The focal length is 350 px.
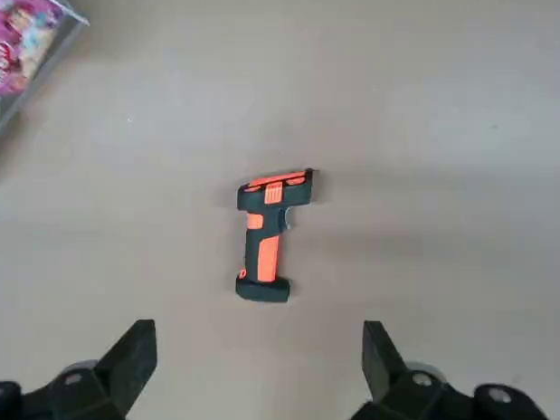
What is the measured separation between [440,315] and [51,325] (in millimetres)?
612

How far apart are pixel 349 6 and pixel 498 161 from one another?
0.294 metres

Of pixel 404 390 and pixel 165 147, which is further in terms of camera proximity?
pixel 165 147

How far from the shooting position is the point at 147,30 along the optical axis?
1.563 ft

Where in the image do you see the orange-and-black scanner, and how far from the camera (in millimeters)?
(264, 233), 474 millimeters

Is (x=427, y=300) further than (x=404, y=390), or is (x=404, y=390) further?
(x=427, y=300)

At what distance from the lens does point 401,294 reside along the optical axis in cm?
52.4

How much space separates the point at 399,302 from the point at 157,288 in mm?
369

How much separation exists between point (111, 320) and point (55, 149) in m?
0.274

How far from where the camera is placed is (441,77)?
1.545 ft

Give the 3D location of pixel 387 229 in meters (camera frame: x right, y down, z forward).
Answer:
(0.156, 0.028, 0.509)

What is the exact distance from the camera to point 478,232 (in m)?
0.504

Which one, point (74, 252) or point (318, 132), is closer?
point (318, 132)

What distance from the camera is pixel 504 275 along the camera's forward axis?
513 mm

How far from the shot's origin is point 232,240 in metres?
0.523

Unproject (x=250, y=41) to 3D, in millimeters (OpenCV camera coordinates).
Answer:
(-40, -228, 473)

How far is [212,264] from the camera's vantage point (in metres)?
0.531

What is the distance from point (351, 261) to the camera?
519 millimetres
